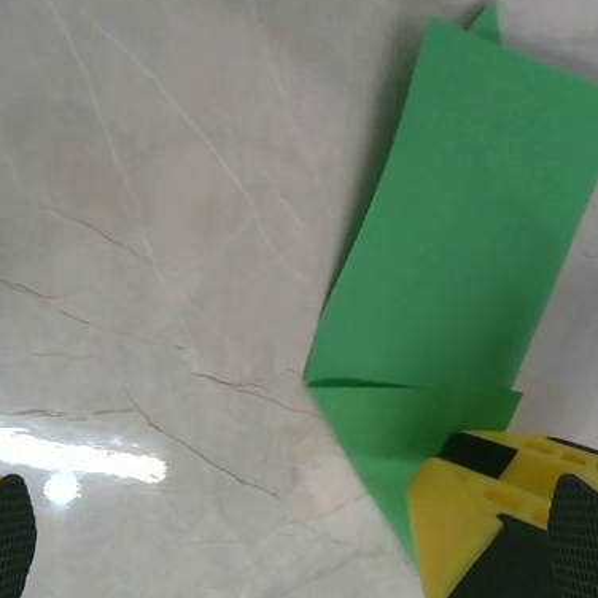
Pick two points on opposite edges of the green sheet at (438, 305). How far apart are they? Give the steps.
True span ≈ 14.2 cm
Edges: (369, 492), (530, 59)
Span in pixels = √((530 - 369)² + (492 - 59)²) = 462 px
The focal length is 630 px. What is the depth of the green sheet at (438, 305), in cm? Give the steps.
Depth = focal length · true span / span in pixels = 630 · 14.2 / 462 = 19.4 cm
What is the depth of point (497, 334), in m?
0.213
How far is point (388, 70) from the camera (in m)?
0.152
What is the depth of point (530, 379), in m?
0.239
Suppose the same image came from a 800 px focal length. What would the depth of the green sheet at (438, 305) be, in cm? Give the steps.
Depth = focal length · true span / span in pixels = 800 · 14.2 / 462 = 24.6 cm
